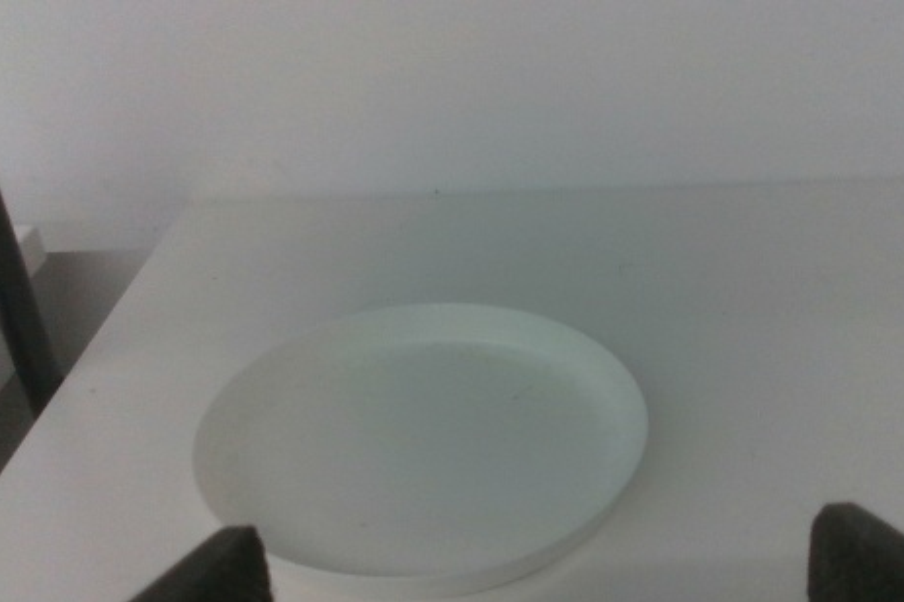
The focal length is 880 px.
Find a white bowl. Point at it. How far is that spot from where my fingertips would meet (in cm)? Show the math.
Where the fingertips would meet: pixel (556, 568), depth ≈ 11.9 cm
White bowl: pixel (424, 440), depth ≈ 37.9 cm
Ahead = object depth - fingertip depth = 37.9 - 11.9 = 26.0 cm
Right of the fingertips ≈ -4.8 cm
Down from the fingertips ≈ 0.8 cm
Total distance = sqrt(ahead^2 + right^2 + down^2) = sqrt(26.0^2 + (-4.8)^2 + 0.8^2) = 26.5 cm
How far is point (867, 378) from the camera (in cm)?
41.6
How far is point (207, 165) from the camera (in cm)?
60.2
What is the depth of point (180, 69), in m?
0.567
